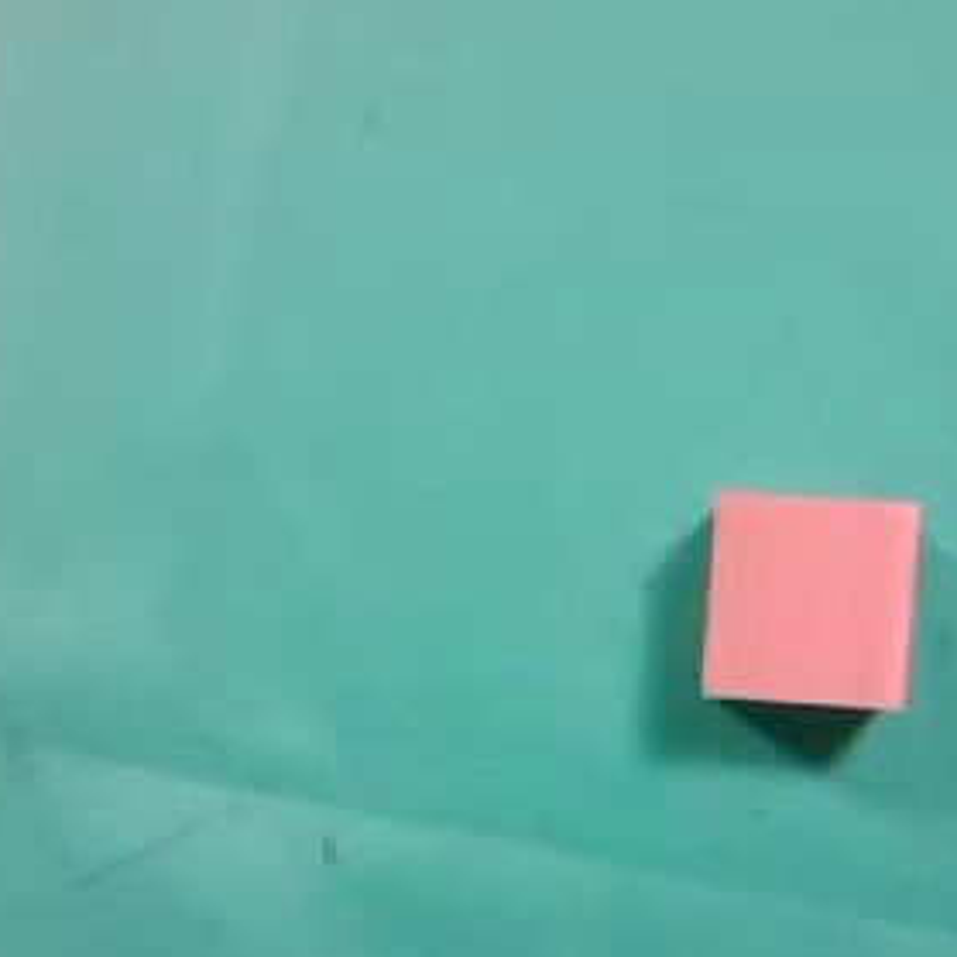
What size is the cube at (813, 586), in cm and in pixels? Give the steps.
True size ≈ 3.2 cm
Edge pixels: (805, 705), (820, 500)
Size in the image = √((820 − 805)² + (705 − 500)²) = 206 px
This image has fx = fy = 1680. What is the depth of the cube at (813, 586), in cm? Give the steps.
Depth = focal length × true size / size in the image = 1680 × 3.2 / 206 = 26.1 cm
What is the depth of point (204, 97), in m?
0.293
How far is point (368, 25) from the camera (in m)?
0.290
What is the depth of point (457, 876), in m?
0.295
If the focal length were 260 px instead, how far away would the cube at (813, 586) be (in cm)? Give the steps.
Depth = focal length × true size / size in the image = 260 × 3.2 / 206 = 4.0 cm
